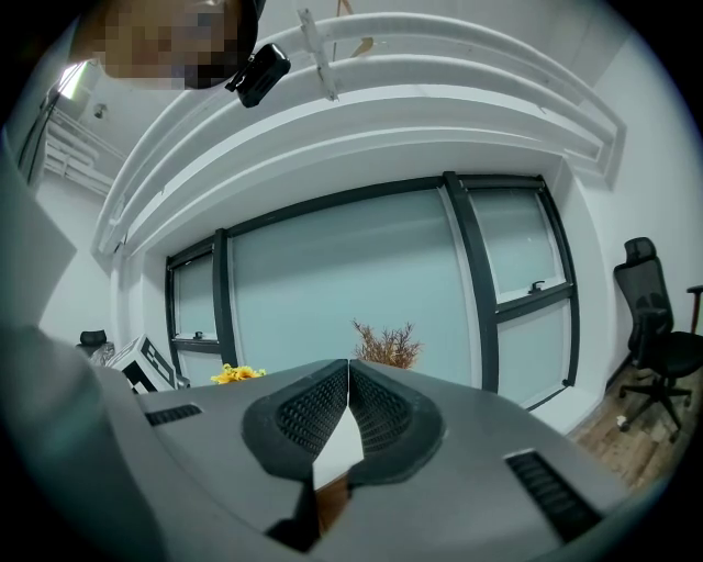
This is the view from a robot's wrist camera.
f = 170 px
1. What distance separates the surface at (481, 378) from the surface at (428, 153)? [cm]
131.3
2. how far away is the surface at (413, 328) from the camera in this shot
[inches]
34.4
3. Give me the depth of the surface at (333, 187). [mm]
922
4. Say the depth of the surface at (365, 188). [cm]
95.9
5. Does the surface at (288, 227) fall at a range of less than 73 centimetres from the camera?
no
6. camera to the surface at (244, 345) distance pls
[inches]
40.4
